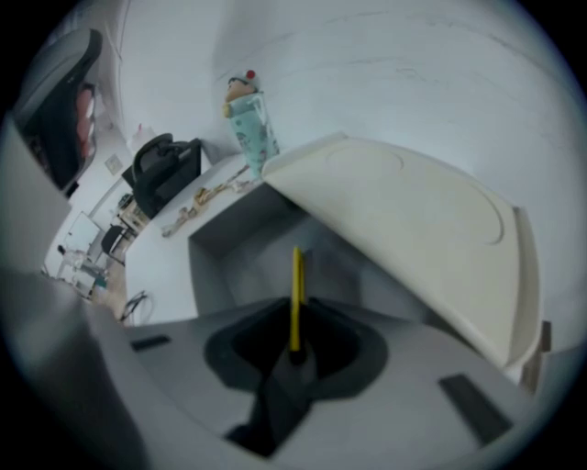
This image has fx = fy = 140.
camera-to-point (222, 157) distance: 640 mm
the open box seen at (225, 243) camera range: 157 mm
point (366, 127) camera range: 264 mm
